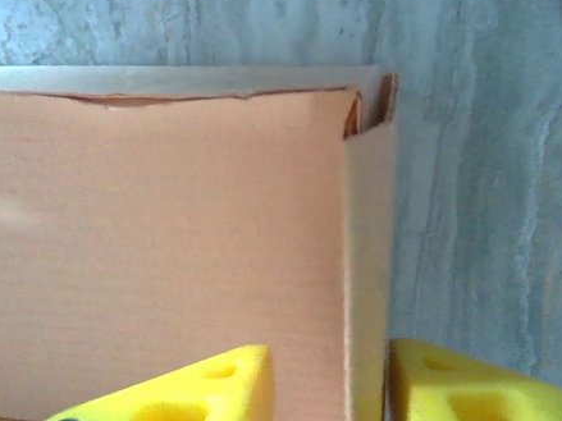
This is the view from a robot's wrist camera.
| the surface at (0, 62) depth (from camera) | 0.11 m. |
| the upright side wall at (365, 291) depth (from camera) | 0.07 m. |
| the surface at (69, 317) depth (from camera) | 0.13 m. |
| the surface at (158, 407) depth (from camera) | 0.08 m. |
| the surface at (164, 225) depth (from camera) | 0.11 m. |
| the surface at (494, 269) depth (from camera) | 0.11 m. |
